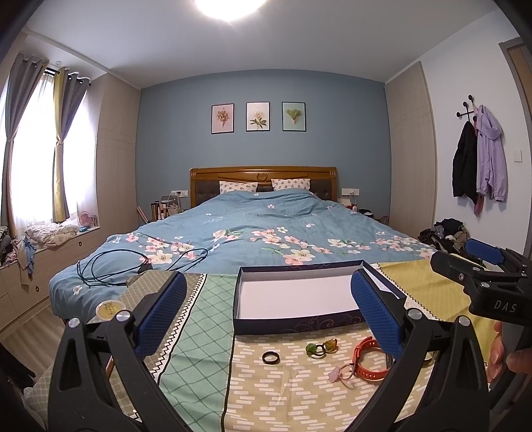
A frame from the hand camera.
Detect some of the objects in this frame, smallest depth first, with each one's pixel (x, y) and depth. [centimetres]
1. red belt: [369, 342], 22.0 cm
2. blue floral duvet: [237, 229], 103.5 cm
3. framed flower picture: [257, 113], 237.1 cm
4. framed flower picture: [294, 118], 237.5 cm
5. framed flower picture: [222, 117], 238.1 cm

